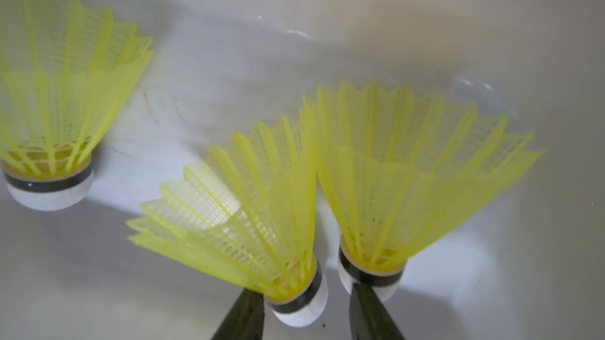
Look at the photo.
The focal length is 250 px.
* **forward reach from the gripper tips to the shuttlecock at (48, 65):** 4.3 cm.
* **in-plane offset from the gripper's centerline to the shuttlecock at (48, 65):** 10.6 cm to the left, 7.3 cm up.
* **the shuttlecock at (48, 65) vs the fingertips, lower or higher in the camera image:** Higher.
